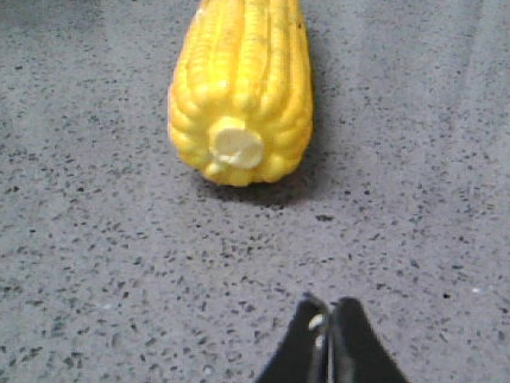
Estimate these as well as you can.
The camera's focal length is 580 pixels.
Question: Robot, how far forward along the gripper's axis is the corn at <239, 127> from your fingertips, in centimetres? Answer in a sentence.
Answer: Moving straight along its axis, the tool tip reaches the level of the corn at <239, 127> after 8.0 cm.

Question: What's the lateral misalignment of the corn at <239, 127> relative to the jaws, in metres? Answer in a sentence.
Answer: Laterally, the corn at <239, 127> lies away from the gripper tips by 0.028 m to the left.

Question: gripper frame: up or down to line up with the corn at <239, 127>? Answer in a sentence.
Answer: In the tool frame, pointing straight at the corn at <239, 127> requires the gripper to move up.

